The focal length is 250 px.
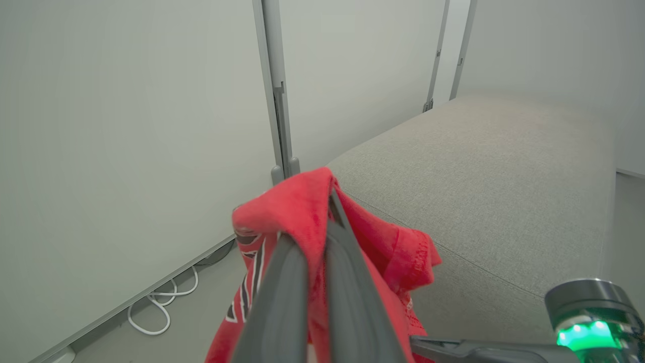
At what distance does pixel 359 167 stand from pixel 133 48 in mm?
512

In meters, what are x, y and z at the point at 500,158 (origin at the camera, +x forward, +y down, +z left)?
(0.542, -0.035, -0.399)

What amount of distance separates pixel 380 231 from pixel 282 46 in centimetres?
68.0

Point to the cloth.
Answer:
(297,211)

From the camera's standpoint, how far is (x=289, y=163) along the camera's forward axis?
33.69 inches

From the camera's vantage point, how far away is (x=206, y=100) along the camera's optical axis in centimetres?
58.4

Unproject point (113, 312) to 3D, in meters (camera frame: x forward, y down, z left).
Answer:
(0.589, 0.351, 0.527)

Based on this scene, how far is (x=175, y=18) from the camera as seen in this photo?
0.48m

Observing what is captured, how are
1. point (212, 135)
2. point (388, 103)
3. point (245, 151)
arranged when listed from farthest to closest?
point (388, 103)
point (245, 151)
point (212, 135)

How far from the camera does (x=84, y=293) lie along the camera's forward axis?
0.53 meters

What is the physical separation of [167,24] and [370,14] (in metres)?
0.68

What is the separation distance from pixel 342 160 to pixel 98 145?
1.687ft

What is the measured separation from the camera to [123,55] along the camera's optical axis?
17.39 inches

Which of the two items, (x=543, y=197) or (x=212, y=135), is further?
(x=212, y=135)

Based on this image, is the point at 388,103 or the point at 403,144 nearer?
the point at 403,144

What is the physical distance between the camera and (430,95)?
149.6 centimetres

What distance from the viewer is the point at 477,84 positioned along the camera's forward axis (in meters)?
1.25

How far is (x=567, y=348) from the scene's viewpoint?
0.12 m
